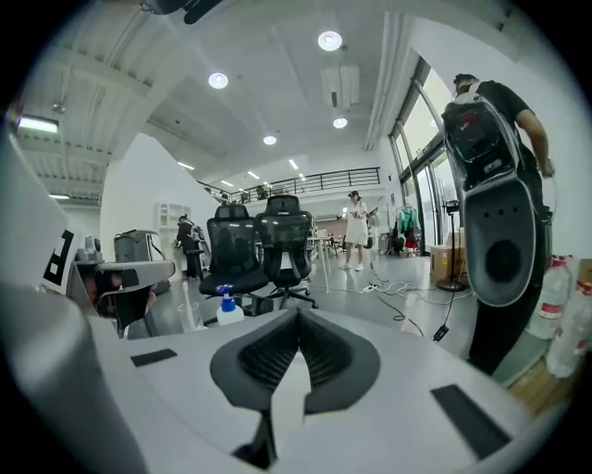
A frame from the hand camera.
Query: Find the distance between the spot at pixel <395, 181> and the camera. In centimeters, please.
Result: 416.8
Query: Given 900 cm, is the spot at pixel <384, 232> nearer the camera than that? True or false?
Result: true
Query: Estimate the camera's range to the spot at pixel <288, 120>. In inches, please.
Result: 177.9
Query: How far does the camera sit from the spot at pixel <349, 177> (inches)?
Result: 218.5
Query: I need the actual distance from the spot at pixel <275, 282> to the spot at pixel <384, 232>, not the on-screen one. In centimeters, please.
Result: 501.4
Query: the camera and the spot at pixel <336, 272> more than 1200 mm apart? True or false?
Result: true
